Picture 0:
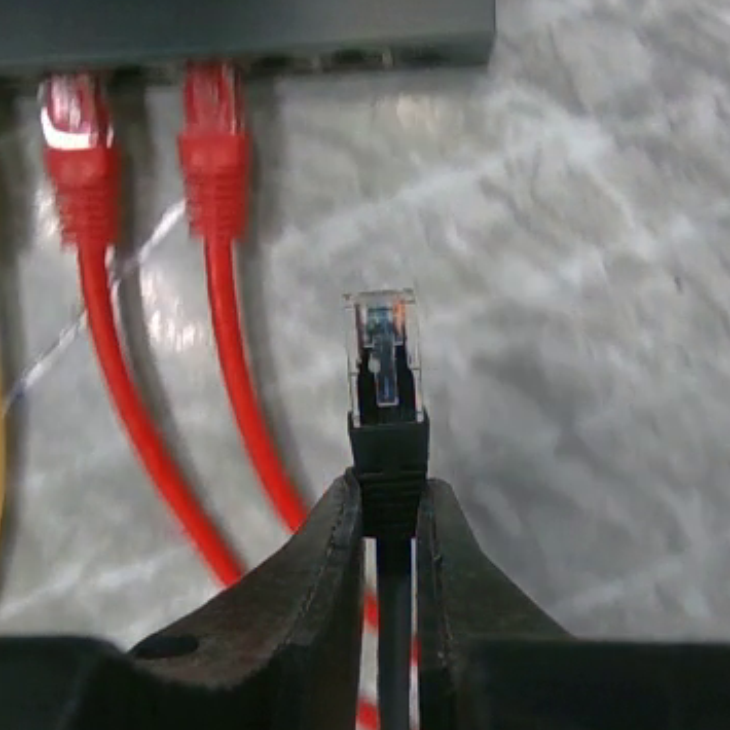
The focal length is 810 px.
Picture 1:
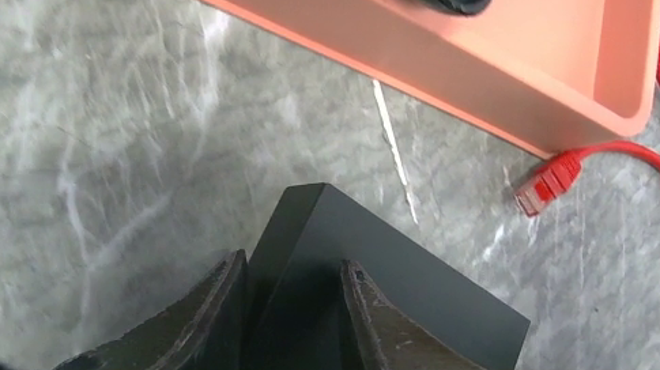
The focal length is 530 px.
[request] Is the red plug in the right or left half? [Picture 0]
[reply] left
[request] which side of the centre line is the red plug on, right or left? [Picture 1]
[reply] right
